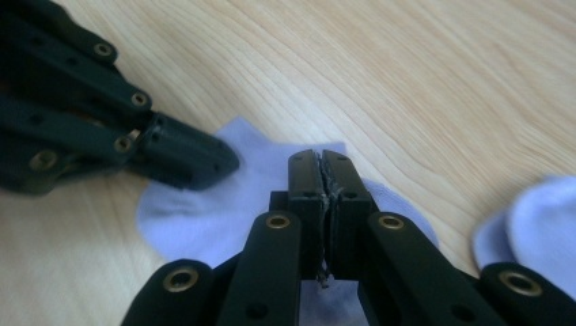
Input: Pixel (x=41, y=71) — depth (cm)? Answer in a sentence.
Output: Its depth is about 9.7 cm.
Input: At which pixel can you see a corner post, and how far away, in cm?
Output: I'd need a view that shows the corner post, and this one doesn't.
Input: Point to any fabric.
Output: (x=204, y=218)
